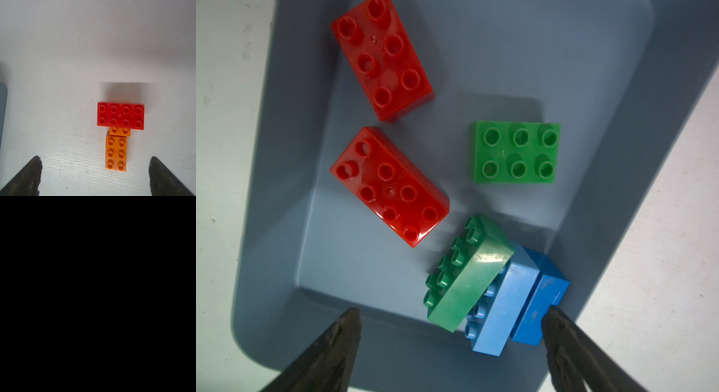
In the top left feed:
* **the red brick at (120, 115) separation from fingertips (mm):** 100
